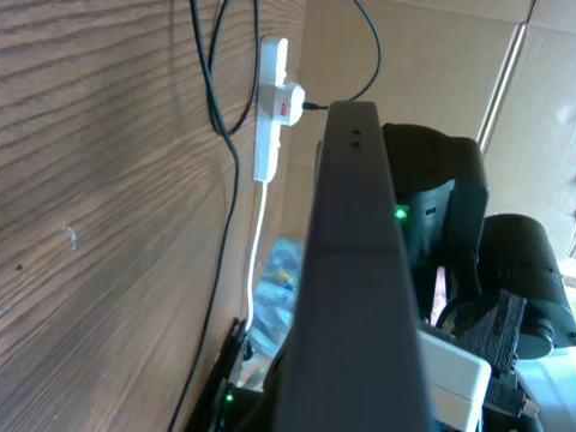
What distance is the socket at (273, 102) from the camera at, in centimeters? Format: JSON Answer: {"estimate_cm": 52.9}
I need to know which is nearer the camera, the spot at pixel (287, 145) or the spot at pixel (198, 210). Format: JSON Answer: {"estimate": "spot at pixel (198, 210)"}
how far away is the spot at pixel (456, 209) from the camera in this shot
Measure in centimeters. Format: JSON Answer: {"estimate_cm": 19.2}
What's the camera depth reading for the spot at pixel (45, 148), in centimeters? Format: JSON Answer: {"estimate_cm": 18.0}
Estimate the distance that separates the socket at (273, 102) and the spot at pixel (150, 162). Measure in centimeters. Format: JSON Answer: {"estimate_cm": 28.9}
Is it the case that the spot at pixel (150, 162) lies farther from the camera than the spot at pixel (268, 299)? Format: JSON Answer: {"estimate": false}
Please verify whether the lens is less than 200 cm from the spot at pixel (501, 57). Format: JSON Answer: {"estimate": true}
